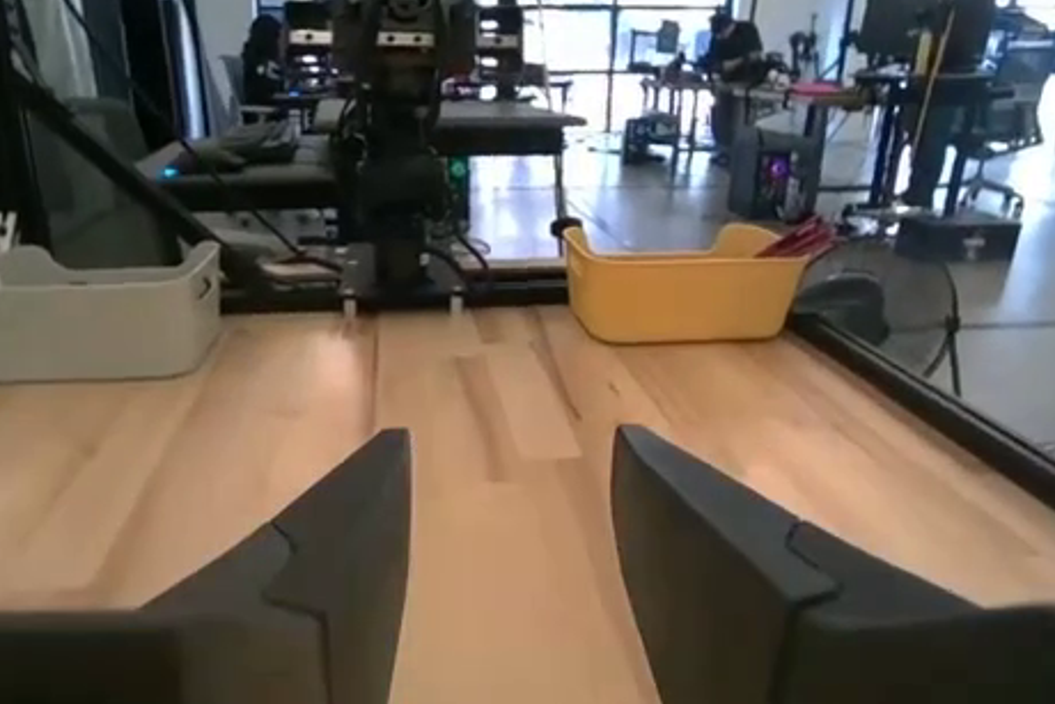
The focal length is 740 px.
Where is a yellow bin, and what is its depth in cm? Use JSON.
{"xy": [666, 294], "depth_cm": 63.2}
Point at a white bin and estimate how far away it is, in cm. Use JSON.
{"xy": [58, 324], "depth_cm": 56.6}
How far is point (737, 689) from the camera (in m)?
0.07
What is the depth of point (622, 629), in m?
0.33
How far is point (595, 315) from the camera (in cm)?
65.1
